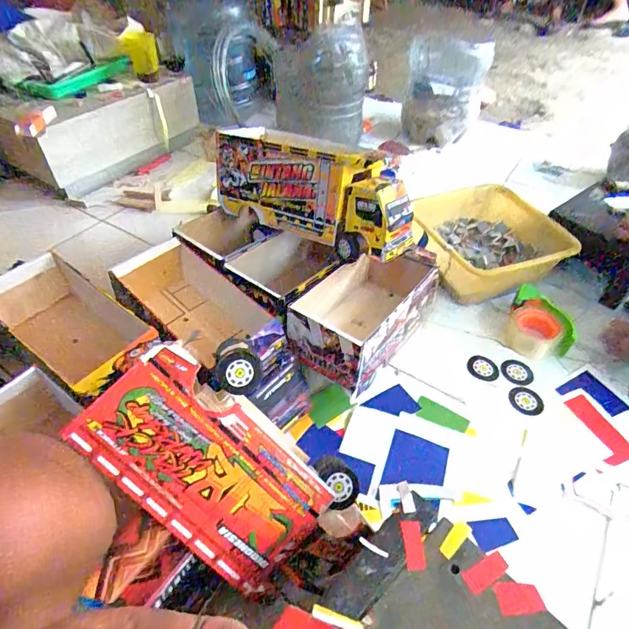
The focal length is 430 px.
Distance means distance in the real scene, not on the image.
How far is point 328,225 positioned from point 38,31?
0.994 m

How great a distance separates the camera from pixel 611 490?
619 mm

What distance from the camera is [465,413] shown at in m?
0.710

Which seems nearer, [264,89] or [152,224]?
[152,224]

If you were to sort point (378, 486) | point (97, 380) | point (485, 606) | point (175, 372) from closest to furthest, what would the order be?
point (485, 606)
point (175, 372)
point (97, 380)
point (378, 486)

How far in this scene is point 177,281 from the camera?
0.741 metres

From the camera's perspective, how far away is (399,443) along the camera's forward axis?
0.665m

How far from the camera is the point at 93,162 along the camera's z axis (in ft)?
3.652

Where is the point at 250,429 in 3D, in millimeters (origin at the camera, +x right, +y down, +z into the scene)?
(-67, 120, 446)

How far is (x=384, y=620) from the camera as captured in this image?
1.135ft

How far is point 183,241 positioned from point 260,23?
0.757 metres

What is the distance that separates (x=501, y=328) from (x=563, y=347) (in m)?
0.108

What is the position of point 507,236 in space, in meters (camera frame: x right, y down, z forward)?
(0.414, -0.167, 0.917)

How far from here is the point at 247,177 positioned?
70.0cm

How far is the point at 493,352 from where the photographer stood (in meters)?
0.785

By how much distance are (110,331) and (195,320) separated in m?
0.138

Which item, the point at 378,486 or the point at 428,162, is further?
the point at 428,162

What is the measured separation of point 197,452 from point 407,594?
0.755 ft

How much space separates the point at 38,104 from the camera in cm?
102.4

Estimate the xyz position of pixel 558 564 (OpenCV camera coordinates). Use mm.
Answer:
(318, 326, 556)

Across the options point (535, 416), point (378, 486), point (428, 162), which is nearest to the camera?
point (378, 486)

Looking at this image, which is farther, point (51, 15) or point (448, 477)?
point (51, 15)

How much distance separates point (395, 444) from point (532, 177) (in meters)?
0.926
